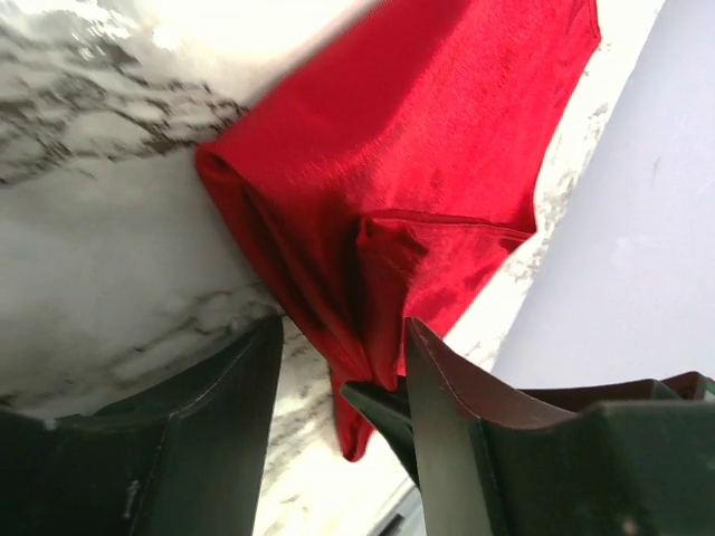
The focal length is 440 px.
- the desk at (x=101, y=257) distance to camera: 9.1 cm
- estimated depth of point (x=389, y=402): 18.0 cm
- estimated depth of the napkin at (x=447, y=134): 18.9 cm
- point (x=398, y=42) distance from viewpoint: 13.0 cm
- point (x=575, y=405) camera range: 14.4 cm
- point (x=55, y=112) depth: 7.3 cm
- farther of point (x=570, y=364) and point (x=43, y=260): point (x=570, y=364)
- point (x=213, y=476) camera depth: 8.1 cm
